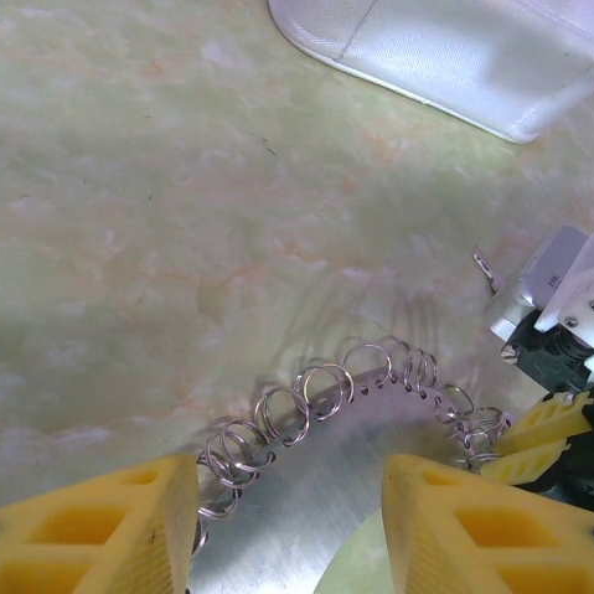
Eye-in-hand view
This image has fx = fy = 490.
Depth aside, aligning with the white zipped case at [470, 55] needs a move of 4.5 in right and 2.2 in up.
The white zipped case at [470, 55] lies ahead of the gripper tips, along the gripper axis, by 11.2 in.
